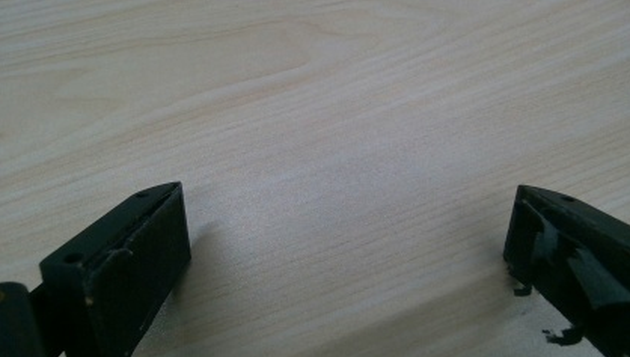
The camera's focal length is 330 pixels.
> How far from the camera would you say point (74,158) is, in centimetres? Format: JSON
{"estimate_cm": 11.7}
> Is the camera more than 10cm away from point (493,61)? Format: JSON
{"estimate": true}
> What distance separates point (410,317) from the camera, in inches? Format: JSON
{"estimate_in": 3.6}
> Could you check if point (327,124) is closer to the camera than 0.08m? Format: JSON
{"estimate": false}
